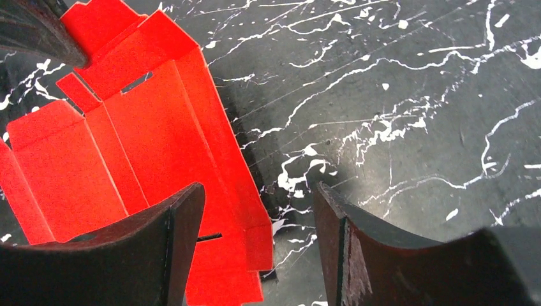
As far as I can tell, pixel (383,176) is 20cm from the camera.
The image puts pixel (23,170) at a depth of 23cm.
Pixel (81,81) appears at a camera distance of 20cm.
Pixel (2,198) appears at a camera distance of 27cm.
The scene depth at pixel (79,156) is 22cm.
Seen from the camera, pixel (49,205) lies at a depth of 23cm.
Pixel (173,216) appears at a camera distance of 10cm.
